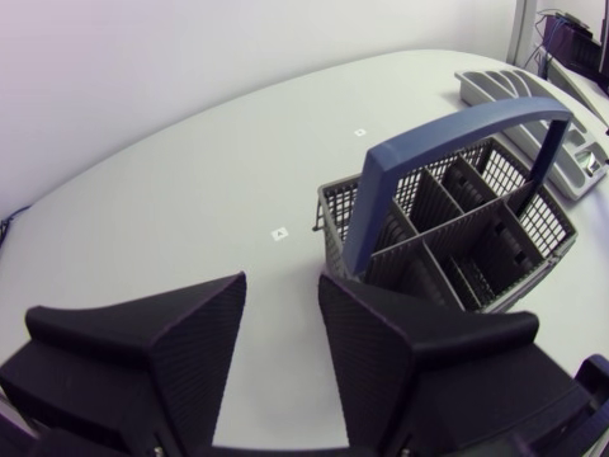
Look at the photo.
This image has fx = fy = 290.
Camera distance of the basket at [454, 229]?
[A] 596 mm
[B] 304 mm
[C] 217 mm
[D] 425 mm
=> C
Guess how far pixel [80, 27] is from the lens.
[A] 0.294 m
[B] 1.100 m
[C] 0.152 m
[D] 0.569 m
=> A
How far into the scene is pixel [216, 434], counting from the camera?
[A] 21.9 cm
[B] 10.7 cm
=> A
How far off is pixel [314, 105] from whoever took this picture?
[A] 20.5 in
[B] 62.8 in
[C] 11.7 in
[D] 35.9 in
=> A
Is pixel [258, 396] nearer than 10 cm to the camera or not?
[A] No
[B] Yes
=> A
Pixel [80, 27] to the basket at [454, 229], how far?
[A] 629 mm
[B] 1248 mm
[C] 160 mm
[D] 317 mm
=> A
